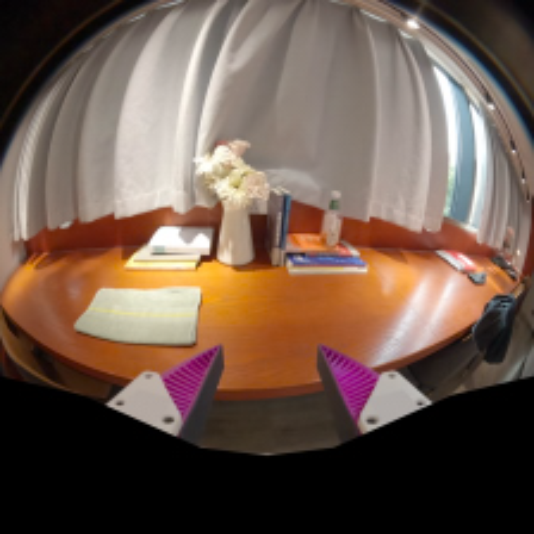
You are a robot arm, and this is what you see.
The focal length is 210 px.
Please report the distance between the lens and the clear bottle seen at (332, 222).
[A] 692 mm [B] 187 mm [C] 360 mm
[A]

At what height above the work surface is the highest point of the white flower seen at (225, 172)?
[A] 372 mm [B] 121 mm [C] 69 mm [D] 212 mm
[A]

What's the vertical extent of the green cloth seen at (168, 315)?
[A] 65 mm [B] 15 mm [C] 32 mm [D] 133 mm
[B]

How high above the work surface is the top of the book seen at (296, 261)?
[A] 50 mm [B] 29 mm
[B]

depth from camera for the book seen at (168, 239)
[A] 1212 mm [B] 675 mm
[B]

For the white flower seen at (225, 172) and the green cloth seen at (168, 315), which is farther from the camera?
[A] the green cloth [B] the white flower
[B]

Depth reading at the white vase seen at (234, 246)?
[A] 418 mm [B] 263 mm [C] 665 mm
[C]

